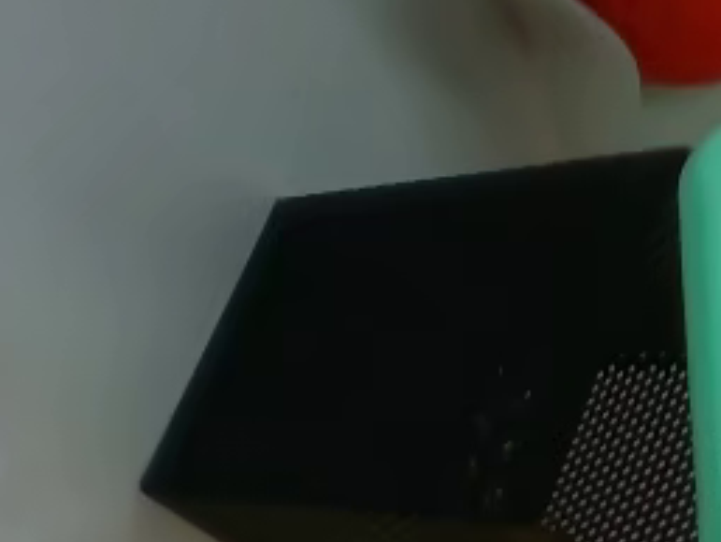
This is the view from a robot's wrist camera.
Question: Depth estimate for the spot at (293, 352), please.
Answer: 12.9 inches

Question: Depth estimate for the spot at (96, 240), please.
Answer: 13.2 inches

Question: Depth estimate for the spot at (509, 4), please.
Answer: 15.8 inches

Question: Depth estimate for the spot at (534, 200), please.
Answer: 11.8 inches

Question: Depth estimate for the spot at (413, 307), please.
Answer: 12.1 inches

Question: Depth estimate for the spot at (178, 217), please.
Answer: 13.7 inches

